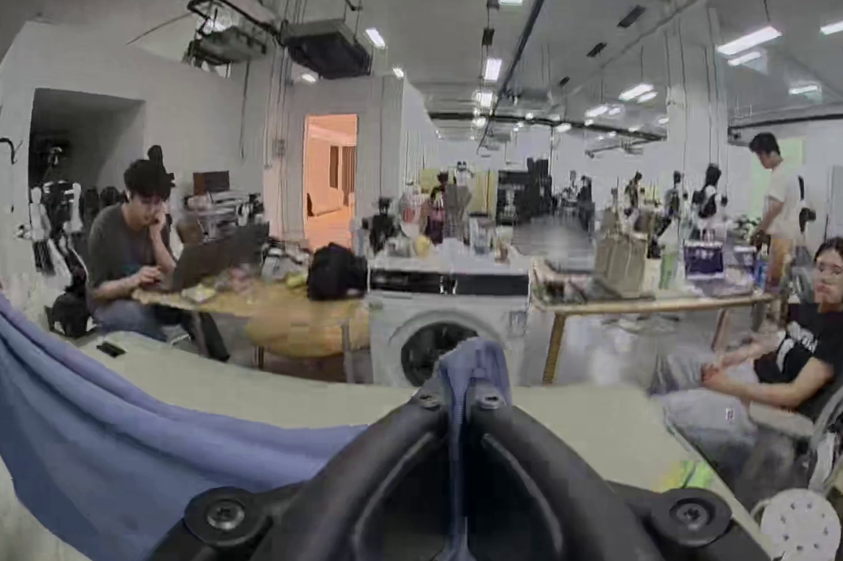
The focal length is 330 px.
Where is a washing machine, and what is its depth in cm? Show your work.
Pixel: (435, 302)
Edge pixels: (369, 320), (527, 312)
Size in the image = √((527 - 369)² + (320 - 312)²) = 158 px
Real size ≈ 59.1 cm
Depth = focal length × real size / size in the image = 330 × 59.1 / 158 = 123.4 cm
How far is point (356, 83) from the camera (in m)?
5.594
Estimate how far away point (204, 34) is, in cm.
357.0
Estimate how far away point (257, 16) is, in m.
3.346
